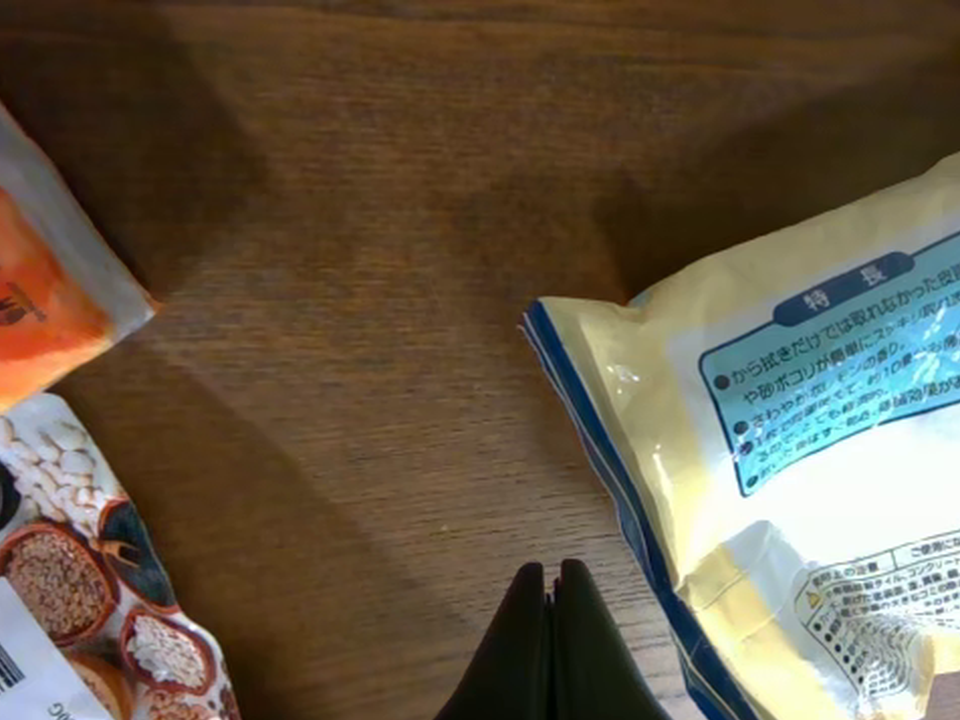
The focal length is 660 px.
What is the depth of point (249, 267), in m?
0.122
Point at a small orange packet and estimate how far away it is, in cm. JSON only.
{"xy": [29, 299], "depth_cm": 8.8}
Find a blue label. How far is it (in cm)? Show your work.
Pixel: (890, 343)
Opposite edges: (833, 279), (892, 420)
Span in pixels = sqrt((892 - 833)^2 + (420 - 279)^2) = 153 px
Actual span ≈ 2.9 cm
Depth = focal length * actual span / span in pixels = 660 * 2.9 / 153 = 12.5 cm
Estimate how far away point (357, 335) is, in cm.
13.1
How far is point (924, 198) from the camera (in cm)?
12.1
